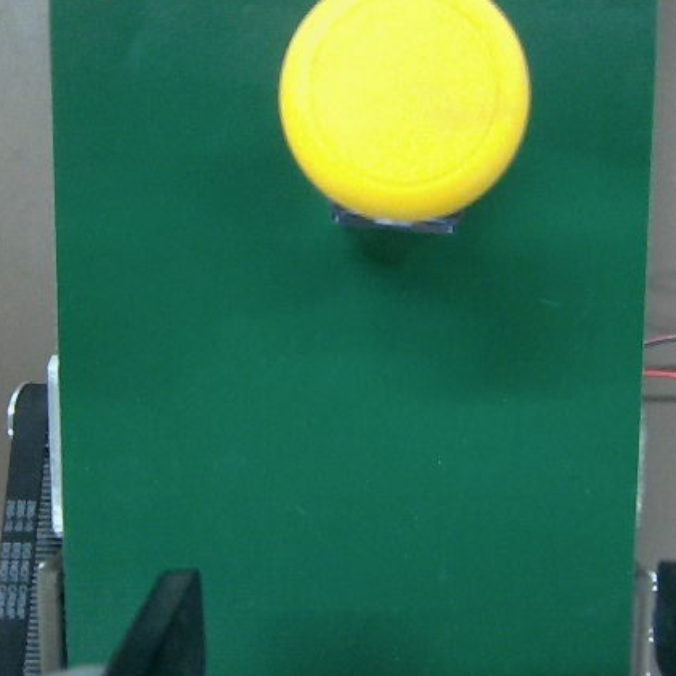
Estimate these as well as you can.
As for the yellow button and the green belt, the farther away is the green belt.
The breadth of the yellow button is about 0.044 m.
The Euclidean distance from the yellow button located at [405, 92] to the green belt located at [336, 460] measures 0.099 m.
